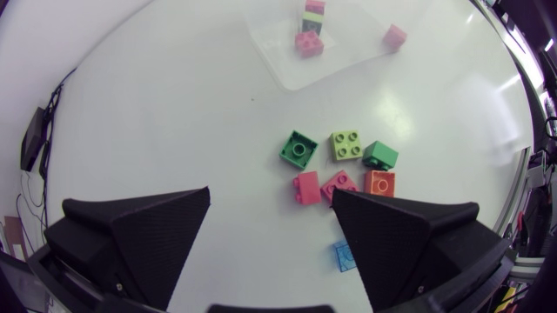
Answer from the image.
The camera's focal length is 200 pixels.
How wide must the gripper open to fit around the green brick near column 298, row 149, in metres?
0.033 m
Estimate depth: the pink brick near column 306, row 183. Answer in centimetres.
18.7 cm
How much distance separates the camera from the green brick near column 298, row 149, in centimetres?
21.4 cm
